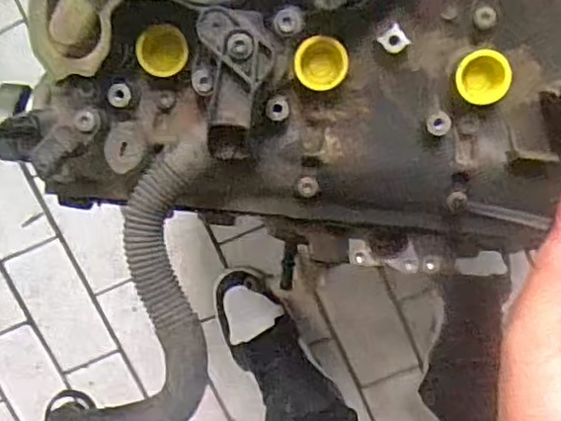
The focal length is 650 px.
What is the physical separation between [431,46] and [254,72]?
0.112m

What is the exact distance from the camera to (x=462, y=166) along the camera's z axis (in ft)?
1.258

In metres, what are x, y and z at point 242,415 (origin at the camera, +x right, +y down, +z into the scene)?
(-0.061, 0.330, 1.041)

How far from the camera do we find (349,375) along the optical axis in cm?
100.8

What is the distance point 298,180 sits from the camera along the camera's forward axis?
388 mm

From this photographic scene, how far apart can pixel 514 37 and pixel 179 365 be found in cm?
25.9

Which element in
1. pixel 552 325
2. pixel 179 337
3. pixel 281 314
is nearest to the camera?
pixel 552 325

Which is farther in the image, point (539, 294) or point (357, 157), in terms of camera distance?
point (357, 157)

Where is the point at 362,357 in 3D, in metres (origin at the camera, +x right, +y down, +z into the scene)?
(0.126, 0.224, 0.996)

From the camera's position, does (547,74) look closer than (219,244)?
Yes

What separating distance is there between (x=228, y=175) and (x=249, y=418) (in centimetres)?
74.8

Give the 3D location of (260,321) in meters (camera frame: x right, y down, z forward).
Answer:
(-0.030, 0.162, 0.944)

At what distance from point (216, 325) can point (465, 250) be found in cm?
64.3

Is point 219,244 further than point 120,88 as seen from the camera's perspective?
Yes

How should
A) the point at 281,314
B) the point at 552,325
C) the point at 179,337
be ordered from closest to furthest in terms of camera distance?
the point at 552,325 < the point at 179,337 < the point at 281,314

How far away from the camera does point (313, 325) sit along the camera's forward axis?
3.302 ft

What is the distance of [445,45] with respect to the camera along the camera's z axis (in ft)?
1.214

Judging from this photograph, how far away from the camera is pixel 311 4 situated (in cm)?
33.9

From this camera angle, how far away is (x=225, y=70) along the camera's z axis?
323 mm

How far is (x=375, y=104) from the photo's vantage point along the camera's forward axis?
1.218 feet

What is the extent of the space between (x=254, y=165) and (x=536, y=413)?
0.198 metres

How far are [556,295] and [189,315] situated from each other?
0.186 metres

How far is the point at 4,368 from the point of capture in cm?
99.9
